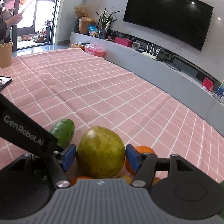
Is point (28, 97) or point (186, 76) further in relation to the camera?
point (186, 76)

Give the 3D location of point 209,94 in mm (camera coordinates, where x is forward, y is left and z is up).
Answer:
(1140, -1113, 200)

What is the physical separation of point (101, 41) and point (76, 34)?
0.647m

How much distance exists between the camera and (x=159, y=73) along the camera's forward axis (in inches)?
57.72

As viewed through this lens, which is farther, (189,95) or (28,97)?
(189,95)

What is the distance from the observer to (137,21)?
1482 mm

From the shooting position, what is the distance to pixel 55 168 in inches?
2.64

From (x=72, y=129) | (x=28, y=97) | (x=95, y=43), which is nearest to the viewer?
(x=72, y=129)

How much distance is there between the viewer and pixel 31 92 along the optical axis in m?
0.259

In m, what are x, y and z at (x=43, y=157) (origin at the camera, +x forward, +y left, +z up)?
(0.080, 0.049, -0.033)

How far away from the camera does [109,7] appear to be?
1.678m

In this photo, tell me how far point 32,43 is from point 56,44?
68.9 centimetres

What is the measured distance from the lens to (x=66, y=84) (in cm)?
32.1

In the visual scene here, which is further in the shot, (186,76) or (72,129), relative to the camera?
(186,76)

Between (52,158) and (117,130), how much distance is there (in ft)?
0.542

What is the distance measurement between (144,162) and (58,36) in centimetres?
285.1

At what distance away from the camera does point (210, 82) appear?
1.195 metres

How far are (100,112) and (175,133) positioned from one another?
18.2cm

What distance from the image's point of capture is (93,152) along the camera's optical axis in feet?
0.397

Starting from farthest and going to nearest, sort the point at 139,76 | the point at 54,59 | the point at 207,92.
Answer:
the point at 139,76
the point at 207,92
the point at 54,59

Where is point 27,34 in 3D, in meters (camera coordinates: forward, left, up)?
(2.373, 2.134, 2.082)

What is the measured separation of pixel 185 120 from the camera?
33.5cm

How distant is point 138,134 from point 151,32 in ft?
5.887
